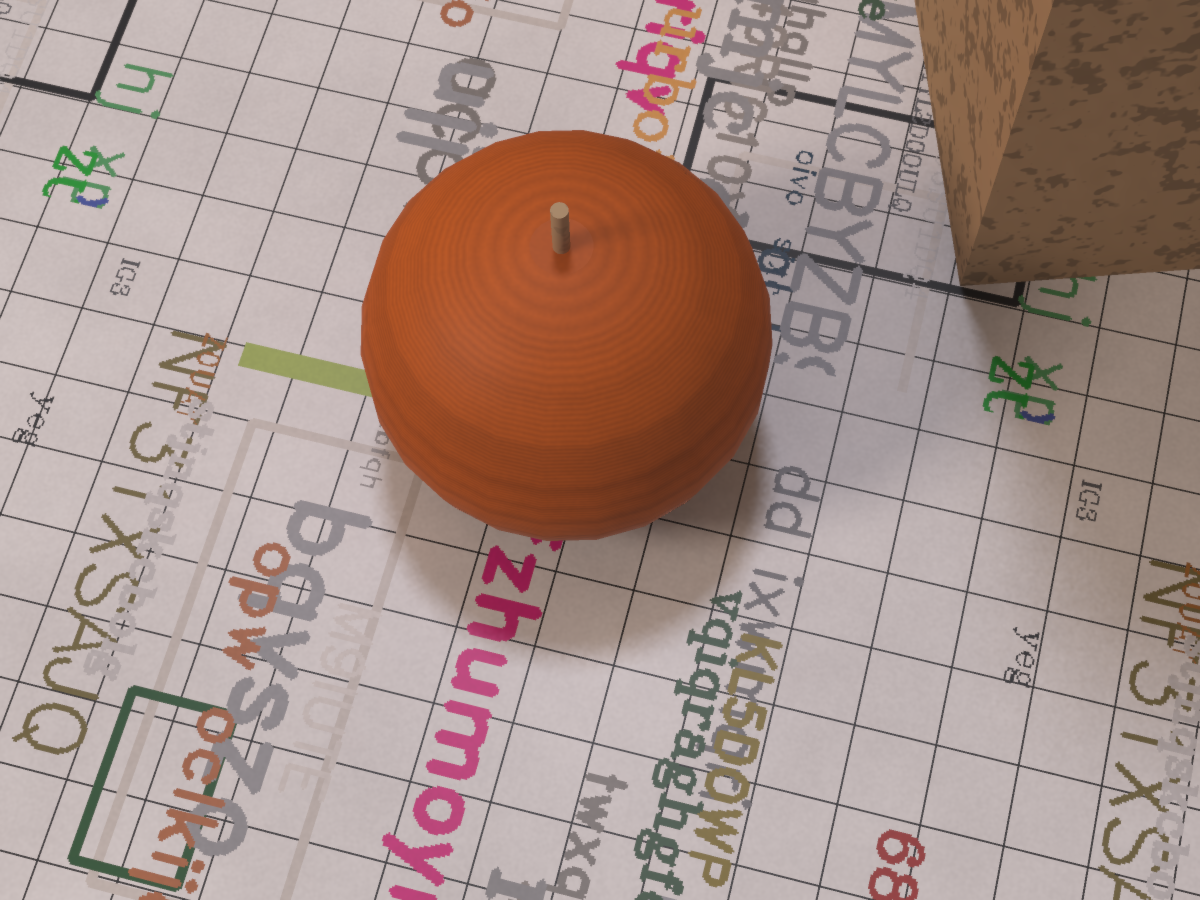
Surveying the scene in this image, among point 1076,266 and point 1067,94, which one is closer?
point 1067,94

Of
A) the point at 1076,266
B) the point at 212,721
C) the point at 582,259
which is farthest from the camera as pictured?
the point at 1076,266

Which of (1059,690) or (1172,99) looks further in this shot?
(1059,690)

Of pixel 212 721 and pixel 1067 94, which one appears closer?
pixel 1067 94

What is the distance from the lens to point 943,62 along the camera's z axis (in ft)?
1.142

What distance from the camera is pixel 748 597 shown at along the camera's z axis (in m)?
0.327

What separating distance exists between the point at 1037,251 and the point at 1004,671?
7.0cm

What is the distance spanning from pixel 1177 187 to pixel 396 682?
0.145m

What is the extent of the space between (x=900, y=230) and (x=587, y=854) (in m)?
0.119

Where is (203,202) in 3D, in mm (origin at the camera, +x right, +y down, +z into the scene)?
(-68, -43, 356)

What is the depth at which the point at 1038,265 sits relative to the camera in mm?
343

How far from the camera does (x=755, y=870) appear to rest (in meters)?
0.310

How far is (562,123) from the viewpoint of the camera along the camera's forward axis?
361mm

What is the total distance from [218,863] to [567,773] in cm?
5.5

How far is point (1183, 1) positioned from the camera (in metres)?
0.274

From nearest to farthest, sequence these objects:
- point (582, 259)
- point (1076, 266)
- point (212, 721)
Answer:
point (582, 259) → point (212, 721) → point (1076, 266)

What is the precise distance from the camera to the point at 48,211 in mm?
355

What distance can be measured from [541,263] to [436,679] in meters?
0.074

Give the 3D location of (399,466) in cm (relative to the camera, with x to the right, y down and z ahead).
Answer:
(-3.3, 0.3, 33.6)

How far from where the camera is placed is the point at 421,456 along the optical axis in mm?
300

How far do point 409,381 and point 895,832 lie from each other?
101mm

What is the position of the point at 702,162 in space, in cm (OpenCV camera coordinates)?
(1.8, -5.0, 35.8)

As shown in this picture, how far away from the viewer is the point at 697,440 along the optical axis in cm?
29.4
